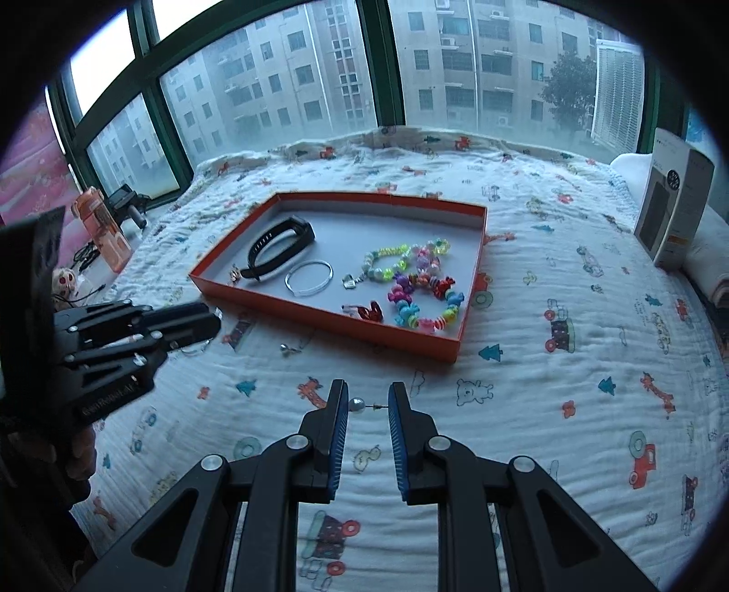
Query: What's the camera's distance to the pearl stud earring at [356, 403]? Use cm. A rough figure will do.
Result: Roughly 19cm from the viewpoint.
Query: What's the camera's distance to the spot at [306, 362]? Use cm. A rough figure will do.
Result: Roughly 22cm from the viewpoint.
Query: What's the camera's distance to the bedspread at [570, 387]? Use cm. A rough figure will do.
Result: Roughly 16cm from the viewpoint.
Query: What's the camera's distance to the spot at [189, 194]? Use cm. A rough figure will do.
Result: Roughly 54cm from the viewpoint.
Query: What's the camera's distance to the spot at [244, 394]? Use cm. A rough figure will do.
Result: Roughly 21cm from the viewpoint.
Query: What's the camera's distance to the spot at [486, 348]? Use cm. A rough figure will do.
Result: Roughly 20cm from the viewpoint.
